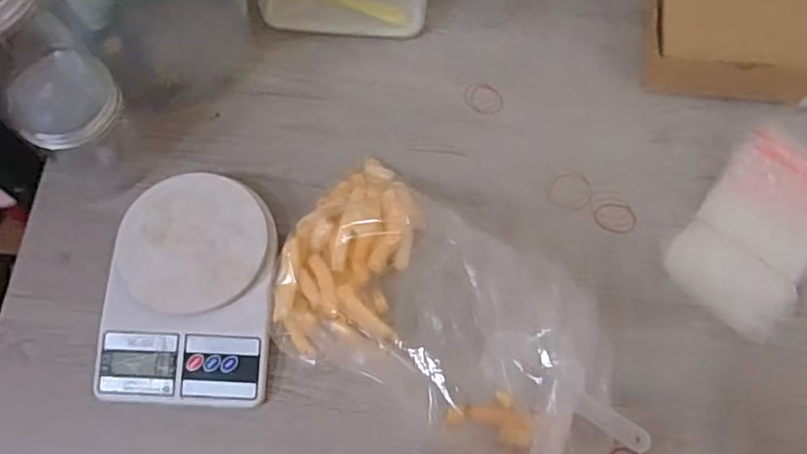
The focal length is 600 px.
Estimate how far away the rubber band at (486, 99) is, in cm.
63.4
